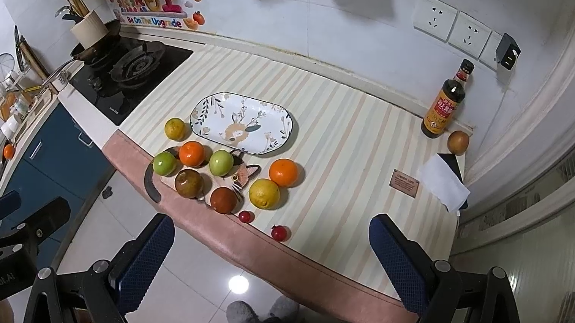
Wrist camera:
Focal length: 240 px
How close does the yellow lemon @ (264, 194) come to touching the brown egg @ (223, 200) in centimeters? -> approx. 2.9 centimetres
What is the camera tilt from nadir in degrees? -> approx. 28 deg
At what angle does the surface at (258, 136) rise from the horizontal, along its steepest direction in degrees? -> approx. 2 deg
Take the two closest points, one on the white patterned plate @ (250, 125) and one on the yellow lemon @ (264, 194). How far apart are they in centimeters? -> approx. 9.6 centimetres
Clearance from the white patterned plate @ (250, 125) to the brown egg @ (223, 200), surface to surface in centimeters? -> approx. 11.3 centimetres
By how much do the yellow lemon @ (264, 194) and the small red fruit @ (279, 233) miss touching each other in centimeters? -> approx. 3.7 centimetres
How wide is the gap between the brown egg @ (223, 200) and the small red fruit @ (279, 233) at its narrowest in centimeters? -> approx. 8.9 centimetres
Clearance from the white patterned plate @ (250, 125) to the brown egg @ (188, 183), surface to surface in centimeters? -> approx. 10.7 centimetres
